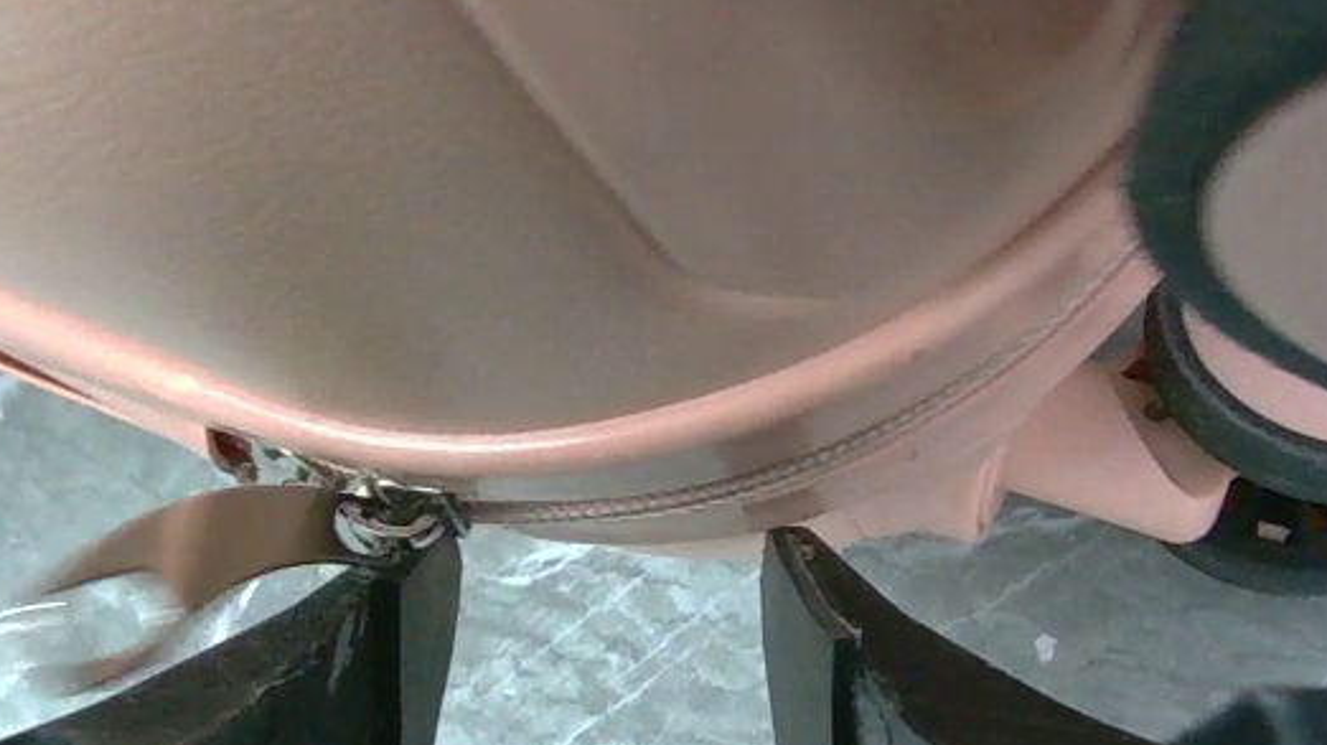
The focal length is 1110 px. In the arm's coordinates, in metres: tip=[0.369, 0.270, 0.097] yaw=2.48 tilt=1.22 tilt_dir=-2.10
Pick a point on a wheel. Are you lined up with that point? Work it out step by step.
Wheel: at (1285, 545)
Spot straight below the gripper: (608, 550)
Gap right in the image ≈ 0.094 m
Gap up in the image ≈ 0.008 m
Image right, in the arm's axes = (cos(yaw), sin(yaw)) = (cos(2.48), sin(2.48)) = (-0.789, 0.614)
Image up, in the arm's axes = (-sin(yaw), cos(yaw)) = (-0.614, -0.789)
Move = gap right * image right + gap up * image up = 0.094 * (-0.789, 0.614) + 0.008 * (-0.614, -0.789) = (-0.079, 0.051) m
Target = tip + move = (0.369, 0.270) + (-0.079, 0.051) = (0.290, 0.321) m
Distance to move = sqrt((-0.079)^2 + 0.051^2) = 0.094 m
Lined up (within 0.02 m)? 0.094 >= 0.02, so no
